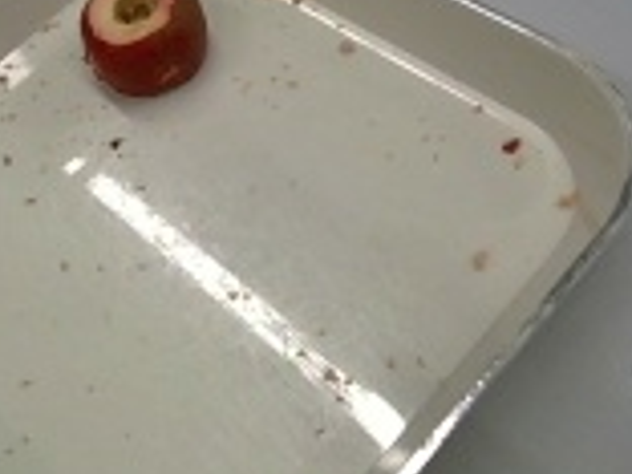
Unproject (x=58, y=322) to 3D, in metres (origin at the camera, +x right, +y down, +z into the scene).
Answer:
(-0.053, 0.018, 0.178)

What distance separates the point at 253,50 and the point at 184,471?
3.85 inches

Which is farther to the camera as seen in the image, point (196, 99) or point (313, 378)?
point (196, 99)

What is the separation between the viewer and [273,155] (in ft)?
0.627

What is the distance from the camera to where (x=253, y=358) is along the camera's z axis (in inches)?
6.69

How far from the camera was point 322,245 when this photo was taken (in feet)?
0.590

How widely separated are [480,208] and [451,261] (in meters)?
0.013

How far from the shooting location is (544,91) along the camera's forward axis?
0.181m

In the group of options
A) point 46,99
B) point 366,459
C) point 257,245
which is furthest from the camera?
point 46,99

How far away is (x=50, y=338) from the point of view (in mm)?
176

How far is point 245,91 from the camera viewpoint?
0.657ft

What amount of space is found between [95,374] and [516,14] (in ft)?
0.404

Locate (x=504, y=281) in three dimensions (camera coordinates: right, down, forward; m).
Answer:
(0.035, 0.008, 0.172)

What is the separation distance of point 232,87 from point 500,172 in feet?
0.205

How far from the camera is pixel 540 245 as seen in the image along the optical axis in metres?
0.175

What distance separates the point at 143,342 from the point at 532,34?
0.321 ft

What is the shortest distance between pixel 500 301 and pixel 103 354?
0.253 ft

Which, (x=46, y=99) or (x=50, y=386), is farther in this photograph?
(x=46, y=99)

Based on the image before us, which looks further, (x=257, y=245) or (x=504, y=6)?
(x=504, y=6)

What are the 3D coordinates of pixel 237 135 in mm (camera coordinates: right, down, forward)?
(-18, -23, 194)

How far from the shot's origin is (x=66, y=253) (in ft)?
0.608

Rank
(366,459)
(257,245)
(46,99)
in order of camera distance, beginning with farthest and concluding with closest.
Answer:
(46,99)
(257,245)
(366,459)

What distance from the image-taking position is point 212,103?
0.200 metres
